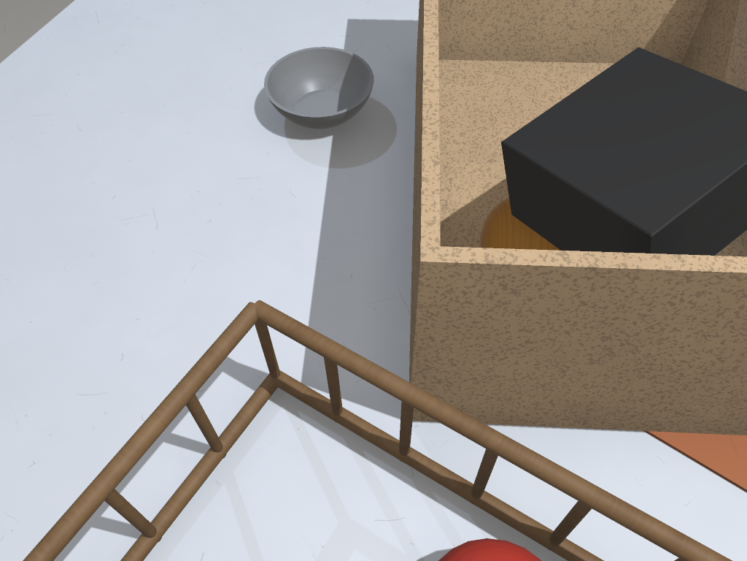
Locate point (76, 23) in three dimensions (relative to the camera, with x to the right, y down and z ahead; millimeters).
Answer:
(-311, -269, 683)

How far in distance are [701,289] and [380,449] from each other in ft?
0.70

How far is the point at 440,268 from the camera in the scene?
11.19 inches

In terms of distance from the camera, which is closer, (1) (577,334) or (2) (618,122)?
(1) (577,334)

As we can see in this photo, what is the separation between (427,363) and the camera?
35.6 cm

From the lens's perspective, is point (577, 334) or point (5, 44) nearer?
point (577, 334)

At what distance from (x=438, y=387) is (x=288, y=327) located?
9.5cm

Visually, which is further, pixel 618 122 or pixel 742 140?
pixel 618 122

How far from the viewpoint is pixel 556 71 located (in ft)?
2.03

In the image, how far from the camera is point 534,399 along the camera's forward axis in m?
0.39

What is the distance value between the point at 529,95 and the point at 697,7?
0.525 ft

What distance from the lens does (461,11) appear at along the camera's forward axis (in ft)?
1.93

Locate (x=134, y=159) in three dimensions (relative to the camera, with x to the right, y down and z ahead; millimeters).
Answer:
(-207, -105, 565)

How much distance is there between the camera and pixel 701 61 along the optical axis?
1.894 feet

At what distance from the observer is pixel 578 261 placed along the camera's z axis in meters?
0.28

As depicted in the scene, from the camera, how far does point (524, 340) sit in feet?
1.08

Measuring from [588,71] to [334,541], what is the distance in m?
0.48
